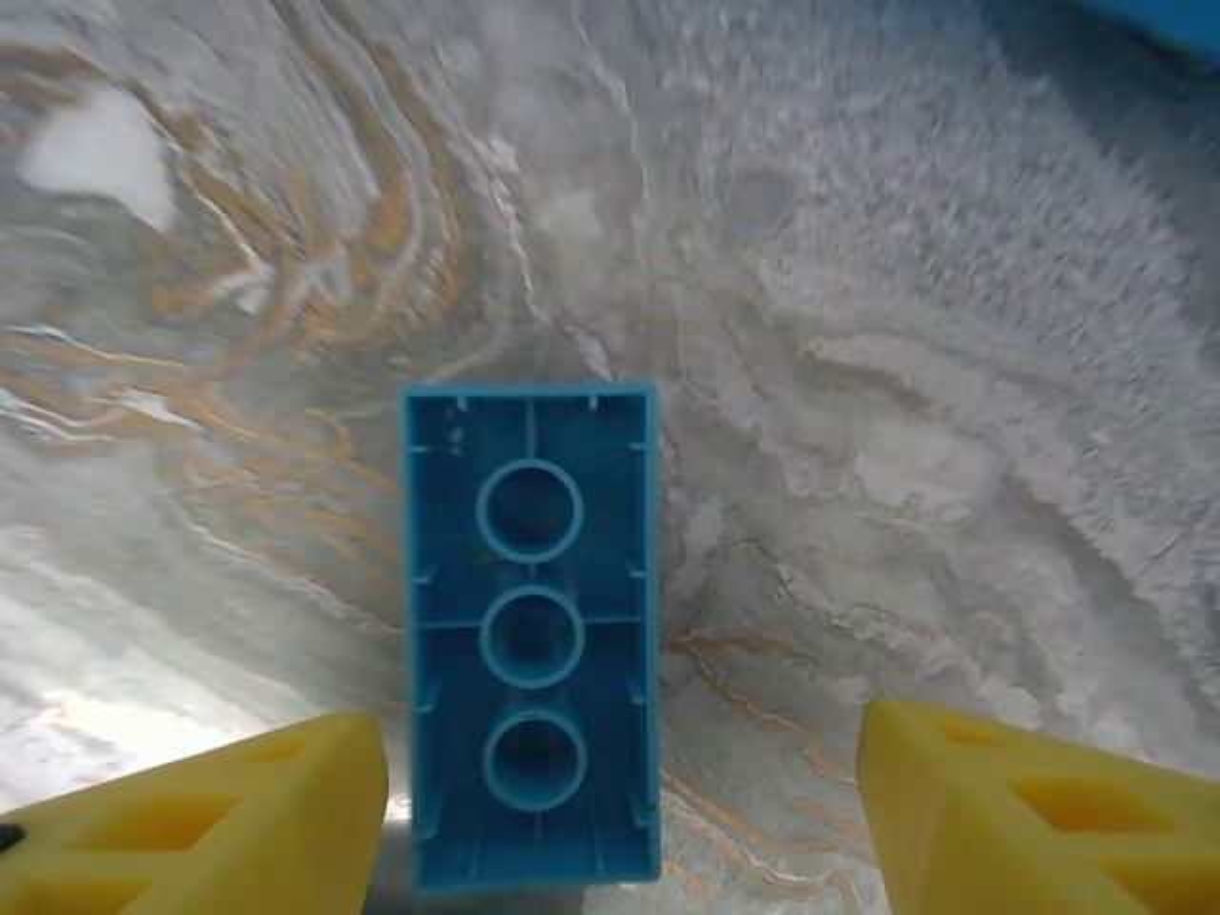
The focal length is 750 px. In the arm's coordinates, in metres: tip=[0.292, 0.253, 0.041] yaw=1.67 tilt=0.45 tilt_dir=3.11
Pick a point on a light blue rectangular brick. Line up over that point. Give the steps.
Light blue rectangular brick: at (528, 687)
Where the gripper would land: (617, 722)
Error right in the image ≈ -0.011 m
Error up in the image ≈ 0.007 m
Image right, in the arm's axes = (cos(yaw), sin(yaw)) = (cos(1.67), sin(1.67)) = (-0.099, 0.995)
Image up, in the arm's axes = (-sin(yaw), cos(yaw)) = (-0.995, -0.099)
Move = error right × image right + error up × image up = -0.011 × (-0.099, 0.995) + 0.007 × (-0.995, -0.099) = (-0.006, -0.012) m
New position = tip + move = (0.292, 0.253) + (-0.006, -0.012) = (0.286, 0.241) m
Length of the move = √((-0.006)² + (-0.012)²) = 0.013 m
Lined up to begin with (within 0.02 m)? 0.013 < 0.02, so yes
